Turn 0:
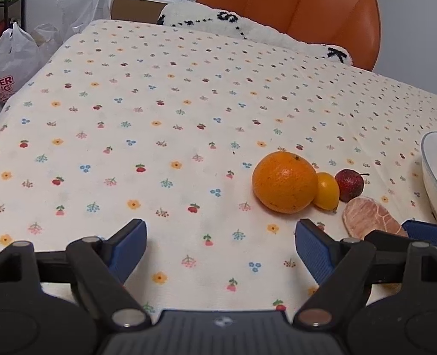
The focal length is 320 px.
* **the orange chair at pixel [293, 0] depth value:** 72.8 cm
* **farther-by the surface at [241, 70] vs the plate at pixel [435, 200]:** 13.2 cm
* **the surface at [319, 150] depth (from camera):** 28.2 cm
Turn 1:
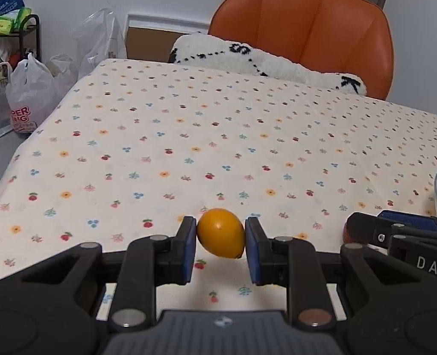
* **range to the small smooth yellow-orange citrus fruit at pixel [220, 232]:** 14.6 cm
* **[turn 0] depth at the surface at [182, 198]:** 20.4 cm
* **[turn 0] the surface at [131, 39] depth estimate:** 36.3 cm
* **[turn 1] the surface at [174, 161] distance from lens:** 27.2 cm
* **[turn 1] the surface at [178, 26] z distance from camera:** 150.3 cm
